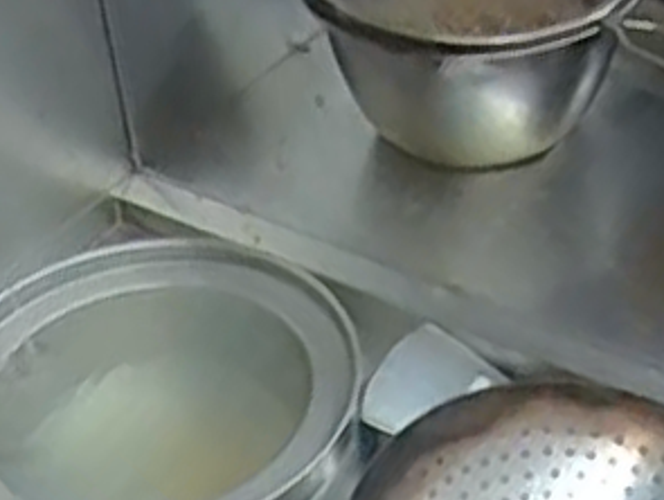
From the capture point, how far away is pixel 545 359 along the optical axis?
1.057m

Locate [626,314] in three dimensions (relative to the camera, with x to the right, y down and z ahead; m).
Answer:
(0.242, 0.053, 1.119)

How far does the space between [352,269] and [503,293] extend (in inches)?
5.02

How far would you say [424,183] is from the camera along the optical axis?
1245 mm

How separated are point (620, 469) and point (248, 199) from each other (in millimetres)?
451

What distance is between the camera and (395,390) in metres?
1.056

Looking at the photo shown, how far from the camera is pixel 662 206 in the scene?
1238mm

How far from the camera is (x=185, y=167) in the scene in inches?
51.02

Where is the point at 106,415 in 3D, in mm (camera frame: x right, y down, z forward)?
(-162, 120, 1005)

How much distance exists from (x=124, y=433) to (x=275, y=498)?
123 mm

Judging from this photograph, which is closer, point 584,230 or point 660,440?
point 660,440

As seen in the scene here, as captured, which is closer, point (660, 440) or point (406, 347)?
point (660, 440)

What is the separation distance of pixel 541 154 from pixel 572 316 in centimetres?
22.0

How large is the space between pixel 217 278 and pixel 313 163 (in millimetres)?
276

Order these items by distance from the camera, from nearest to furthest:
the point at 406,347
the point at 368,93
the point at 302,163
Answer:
the point at 406,347, the point at 368,93, the point at 302,163

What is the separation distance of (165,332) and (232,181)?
0.942 ft

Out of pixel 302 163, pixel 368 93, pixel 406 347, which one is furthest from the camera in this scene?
pixel 302 163

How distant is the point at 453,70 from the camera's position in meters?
1.142

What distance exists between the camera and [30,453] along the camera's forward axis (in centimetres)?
97.9

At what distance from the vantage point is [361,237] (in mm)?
1182

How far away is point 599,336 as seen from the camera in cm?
108.5

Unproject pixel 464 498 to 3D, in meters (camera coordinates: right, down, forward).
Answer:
(0.089, 0.167, 0.921)
